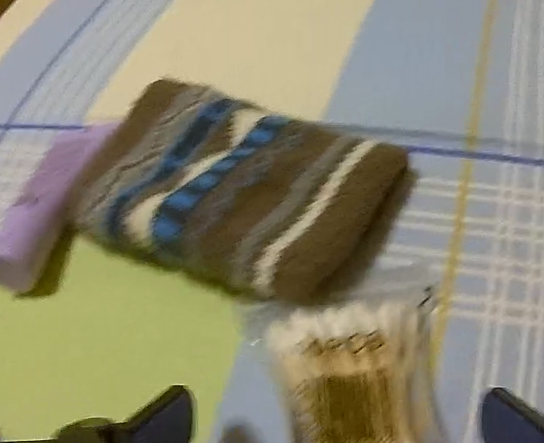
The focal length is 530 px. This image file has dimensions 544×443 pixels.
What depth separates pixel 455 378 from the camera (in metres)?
0.166

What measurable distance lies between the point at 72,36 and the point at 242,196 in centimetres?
25.4

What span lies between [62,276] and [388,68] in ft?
0.607

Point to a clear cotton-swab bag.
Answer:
(363, 416)

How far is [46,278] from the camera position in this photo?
9.49 inches

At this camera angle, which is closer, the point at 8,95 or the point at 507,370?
the point at 507,370

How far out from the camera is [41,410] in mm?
200

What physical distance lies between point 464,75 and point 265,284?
146mm

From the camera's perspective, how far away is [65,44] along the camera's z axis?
1.207 feet

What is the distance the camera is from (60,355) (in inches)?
8.41

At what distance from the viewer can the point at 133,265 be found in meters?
0.231

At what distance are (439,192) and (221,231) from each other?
0.288 feet

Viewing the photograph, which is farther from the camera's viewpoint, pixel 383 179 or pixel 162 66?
pixel 162 66

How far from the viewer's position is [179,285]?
0.218 meters

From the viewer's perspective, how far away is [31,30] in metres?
0.403

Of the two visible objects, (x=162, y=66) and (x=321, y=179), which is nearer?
(x=321, y=179)

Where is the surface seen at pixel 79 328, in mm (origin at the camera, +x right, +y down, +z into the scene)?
(-83, 44, 219)

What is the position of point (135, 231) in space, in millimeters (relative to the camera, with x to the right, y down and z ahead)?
(-53, 3, 208)
